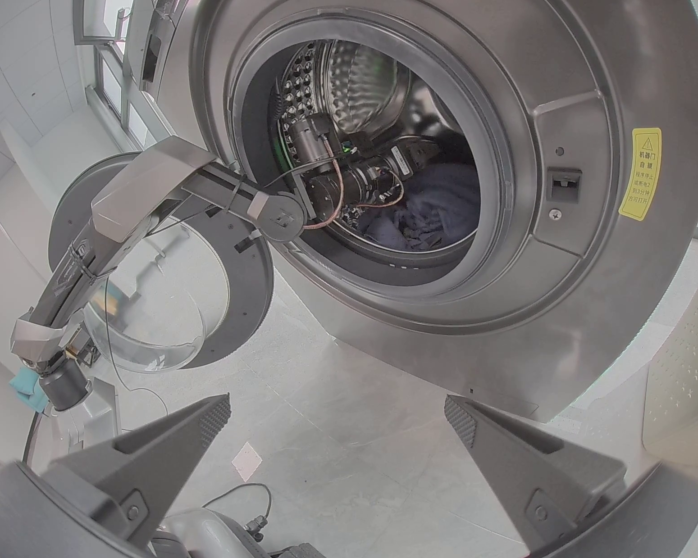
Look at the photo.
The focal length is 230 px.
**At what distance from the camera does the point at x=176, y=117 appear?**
26.7 centimeters

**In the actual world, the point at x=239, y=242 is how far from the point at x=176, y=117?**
23.6 centimeters

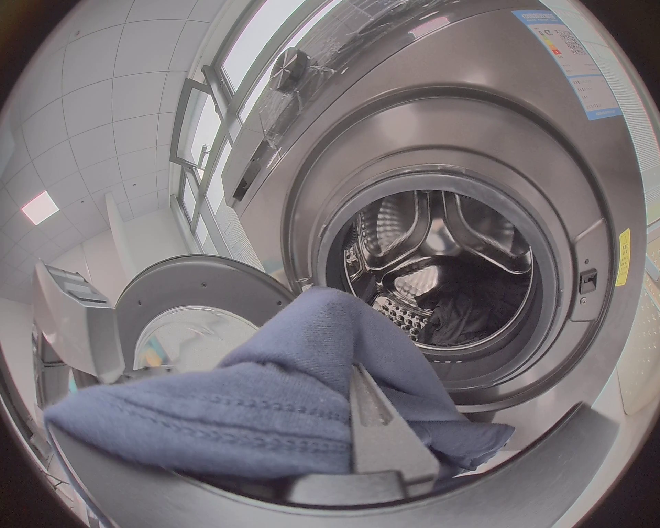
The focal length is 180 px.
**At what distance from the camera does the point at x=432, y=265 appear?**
43.0 centimeters

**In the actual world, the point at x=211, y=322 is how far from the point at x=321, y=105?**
33.8 centimeters

